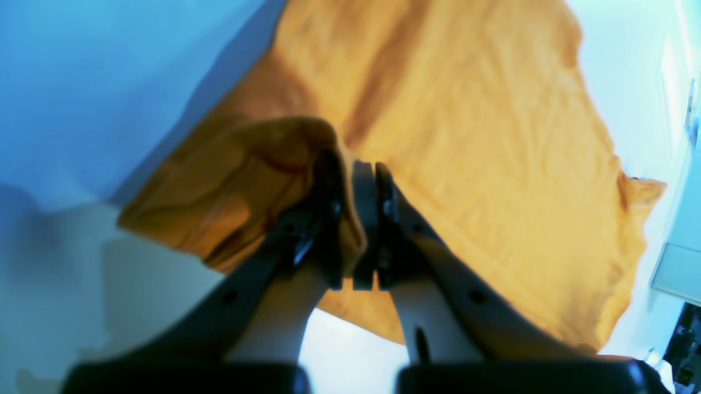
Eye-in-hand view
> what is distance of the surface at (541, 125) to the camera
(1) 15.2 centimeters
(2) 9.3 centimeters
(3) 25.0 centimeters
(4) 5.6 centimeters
3
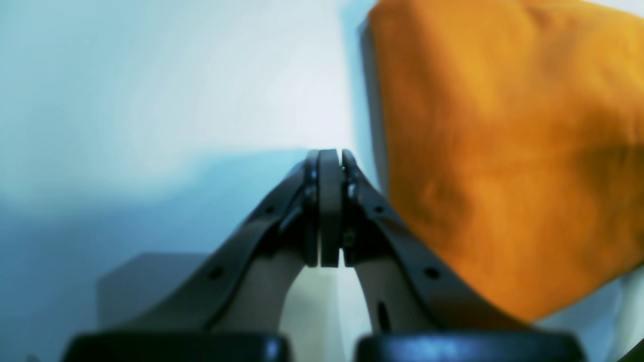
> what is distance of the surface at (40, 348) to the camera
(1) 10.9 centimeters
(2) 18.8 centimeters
1
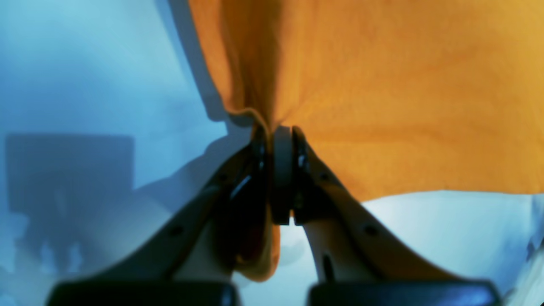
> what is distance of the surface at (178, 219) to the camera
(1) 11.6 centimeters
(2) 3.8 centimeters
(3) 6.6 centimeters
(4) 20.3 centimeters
3
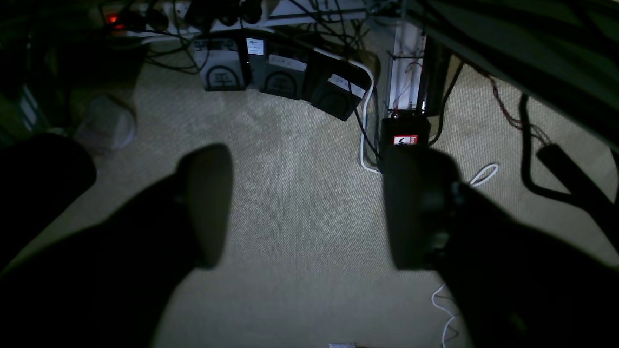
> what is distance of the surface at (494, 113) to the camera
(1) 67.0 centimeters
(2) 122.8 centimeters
1
